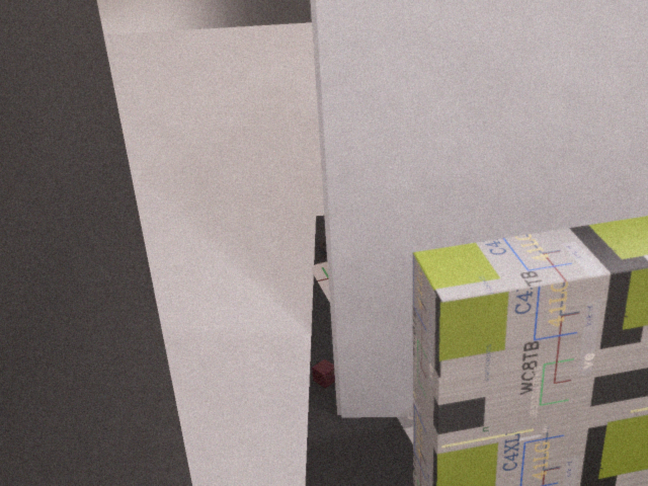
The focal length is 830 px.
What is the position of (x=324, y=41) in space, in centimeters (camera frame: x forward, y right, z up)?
(65.8, 0.0, 15.9)

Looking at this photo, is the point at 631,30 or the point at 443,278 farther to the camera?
the point at 631,30

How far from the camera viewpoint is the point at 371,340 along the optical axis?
0.811 meters

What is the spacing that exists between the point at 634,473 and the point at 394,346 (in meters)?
0.258

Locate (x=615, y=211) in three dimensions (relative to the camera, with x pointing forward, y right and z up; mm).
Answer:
(728, 252, 28)

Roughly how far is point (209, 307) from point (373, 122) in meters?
2.050

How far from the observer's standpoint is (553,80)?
669mm

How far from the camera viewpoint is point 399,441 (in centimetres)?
83.2

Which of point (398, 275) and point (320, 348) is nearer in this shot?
point (398, 275)

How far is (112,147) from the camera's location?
1127 mm

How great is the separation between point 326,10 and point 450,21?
96 millimetres

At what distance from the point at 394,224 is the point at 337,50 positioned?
0.547 ft

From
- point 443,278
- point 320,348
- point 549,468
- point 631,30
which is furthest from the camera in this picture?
point 320,348

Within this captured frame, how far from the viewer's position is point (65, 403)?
90.4 cm

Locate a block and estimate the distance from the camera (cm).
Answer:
(324,374), 89.6 cm

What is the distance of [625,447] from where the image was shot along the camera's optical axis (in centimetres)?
60.9

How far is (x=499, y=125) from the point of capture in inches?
27.16

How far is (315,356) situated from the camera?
0.953 metres
